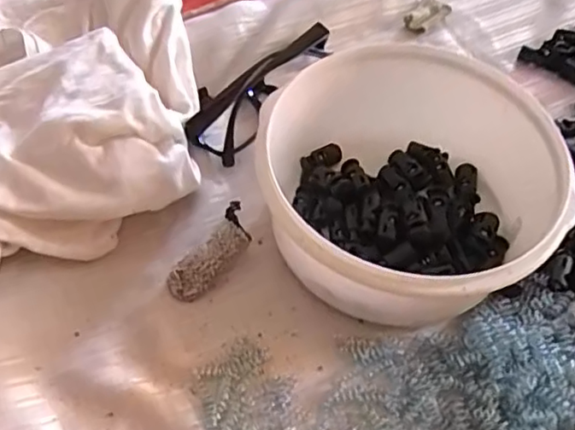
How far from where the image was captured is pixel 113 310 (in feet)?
1.110

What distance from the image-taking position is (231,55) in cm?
43.7

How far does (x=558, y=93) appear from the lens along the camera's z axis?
444 millimetres

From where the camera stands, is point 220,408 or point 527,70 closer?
point 220,408

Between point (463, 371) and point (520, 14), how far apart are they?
314 mm

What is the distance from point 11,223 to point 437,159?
0.263 m

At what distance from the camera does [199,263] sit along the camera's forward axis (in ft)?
1.114

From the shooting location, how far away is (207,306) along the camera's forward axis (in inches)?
13.36

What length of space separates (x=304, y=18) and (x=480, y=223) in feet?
0.671

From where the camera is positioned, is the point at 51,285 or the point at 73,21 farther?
the point at 73,21

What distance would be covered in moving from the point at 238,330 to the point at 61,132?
15.2 centimetres

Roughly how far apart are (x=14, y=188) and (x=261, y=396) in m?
0.184

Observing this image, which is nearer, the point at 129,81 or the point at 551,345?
the point at 551,345

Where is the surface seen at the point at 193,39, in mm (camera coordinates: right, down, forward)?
(-71, -131, 447)

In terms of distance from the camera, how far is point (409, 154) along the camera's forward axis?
0.385m

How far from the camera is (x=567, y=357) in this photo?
12.34 inches

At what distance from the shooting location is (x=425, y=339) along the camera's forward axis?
33.2 cm

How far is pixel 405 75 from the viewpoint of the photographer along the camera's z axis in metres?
0.371

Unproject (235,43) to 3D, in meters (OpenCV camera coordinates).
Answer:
(-0.039, -0.125, 0.439)

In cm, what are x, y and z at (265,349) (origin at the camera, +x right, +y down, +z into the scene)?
(-1.2, 7.4, 32.5)

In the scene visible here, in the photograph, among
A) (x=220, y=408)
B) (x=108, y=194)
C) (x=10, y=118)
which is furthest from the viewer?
(x=10, y=118)

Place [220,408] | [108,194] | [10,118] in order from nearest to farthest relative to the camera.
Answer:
[220,408], [108,194], [10,118]

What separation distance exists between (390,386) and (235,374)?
8.2cm
